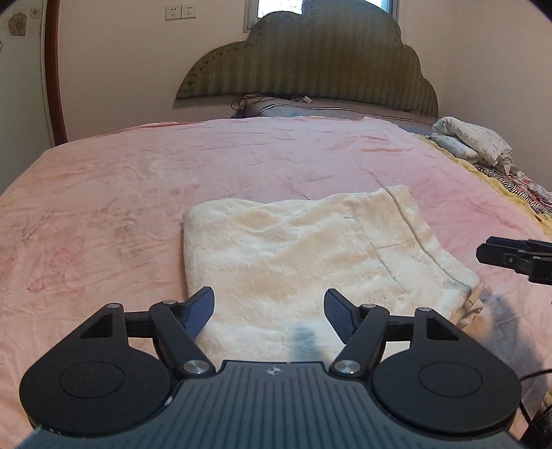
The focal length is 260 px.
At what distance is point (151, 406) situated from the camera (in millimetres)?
44

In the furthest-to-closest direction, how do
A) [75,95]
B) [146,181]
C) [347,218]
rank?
[75,95], [146,181], [347,218]

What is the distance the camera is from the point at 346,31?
123.4 cm

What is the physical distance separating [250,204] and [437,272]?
230mm

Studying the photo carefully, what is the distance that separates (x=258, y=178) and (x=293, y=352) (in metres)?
0.312

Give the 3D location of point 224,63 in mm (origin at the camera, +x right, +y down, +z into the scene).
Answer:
(-279, -956, 1202)

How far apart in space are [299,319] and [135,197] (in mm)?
306

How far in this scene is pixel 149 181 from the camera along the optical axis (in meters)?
0.392

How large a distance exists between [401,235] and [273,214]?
6.17 inches

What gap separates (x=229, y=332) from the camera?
17.9 centimetres

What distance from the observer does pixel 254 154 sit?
1.658 feet

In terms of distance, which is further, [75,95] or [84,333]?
[75,95]

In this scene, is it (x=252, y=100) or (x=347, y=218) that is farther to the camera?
(x=252, y=100)

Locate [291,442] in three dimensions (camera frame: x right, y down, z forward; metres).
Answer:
(0.003, 0.042, 0.039)

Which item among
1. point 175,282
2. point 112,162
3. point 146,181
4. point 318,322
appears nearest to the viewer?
point 318,322

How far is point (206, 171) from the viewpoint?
43.4cm

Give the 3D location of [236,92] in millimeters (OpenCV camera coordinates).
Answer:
(-213, -812, 1325)

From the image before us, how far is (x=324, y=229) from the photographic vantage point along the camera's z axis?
27.8 cm

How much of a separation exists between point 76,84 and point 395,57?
2144mm

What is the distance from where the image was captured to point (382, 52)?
1376 millimetres

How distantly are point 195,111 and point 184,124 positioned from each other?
0.815 metres

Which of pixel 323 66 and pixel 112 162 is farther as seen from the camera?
pixel 323 66

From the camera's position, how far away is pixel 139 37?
3.184 ft
